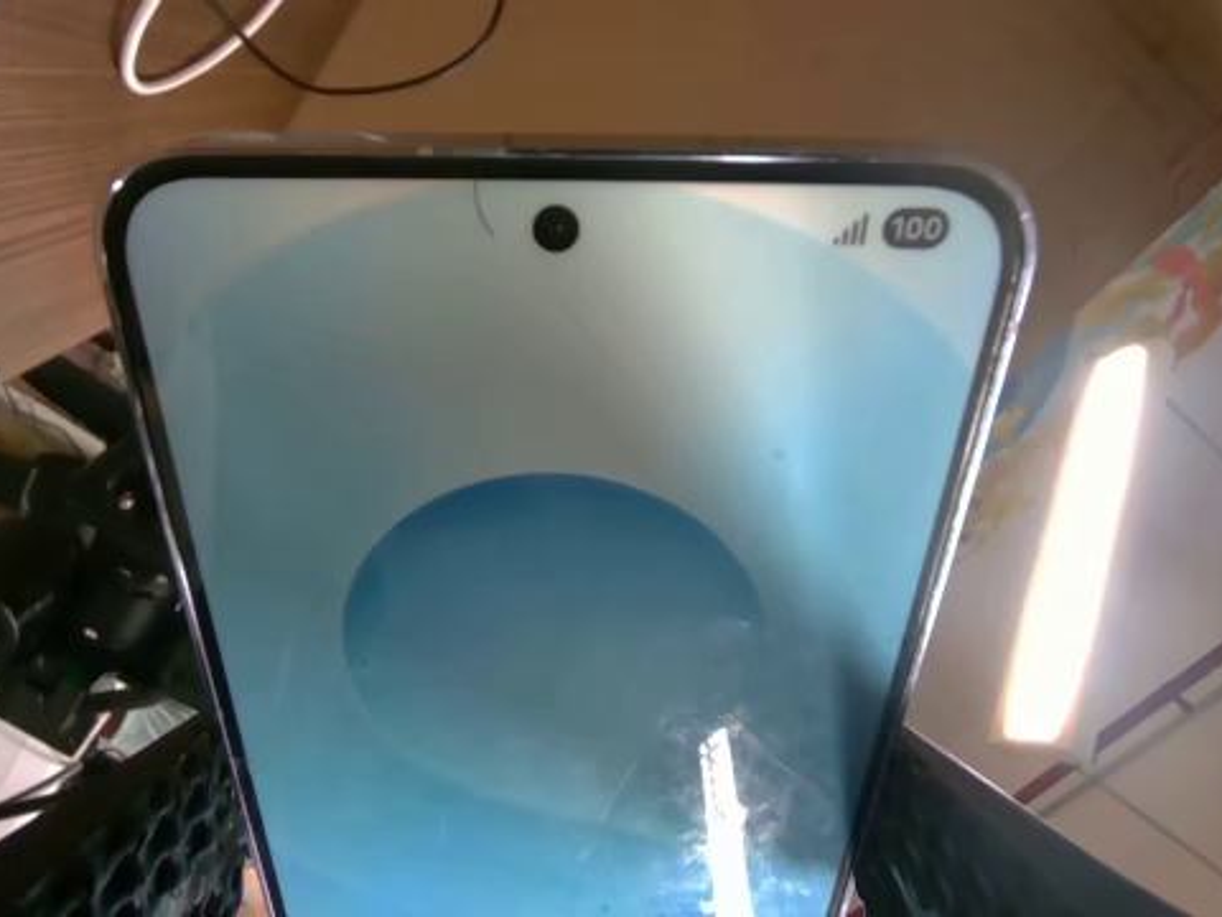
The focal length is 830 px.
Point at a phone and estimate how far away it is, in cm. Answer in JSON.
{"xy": [568, 393], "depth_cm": 7.0}
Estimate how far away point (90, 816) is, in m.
0.067
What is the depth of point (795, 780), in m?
0.087
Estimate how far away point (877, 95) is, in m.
0.790
